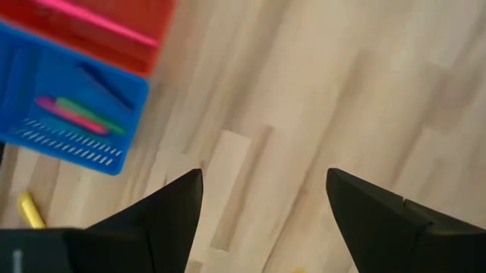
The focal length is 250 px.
Which way in the frame, right or left, does the blue bin at (44, 70) need to be nudged to align with the gripper?
Answer: Right.
Holding the gripper in place, does the yellow marker at (27, 208) have to shift left to align with it horizontally?
Answer: No.
Looking at this shot, are the fingertips on the right side of the pink marker at (44, 101)?
Answer: Yes.
Is the green marker at (64, 103) located right or left of the gripper in the camera view?
Answer: Left.
Hey, if I want the gripper to line up with the blue bin at (44, 70), should it head down or up in the picture?
Answer: Up.
In this photo, which way must the pink marker at (44, 101) travel vertically to reach the yellow marker at (27, 208): up or down?
Answer: Down.
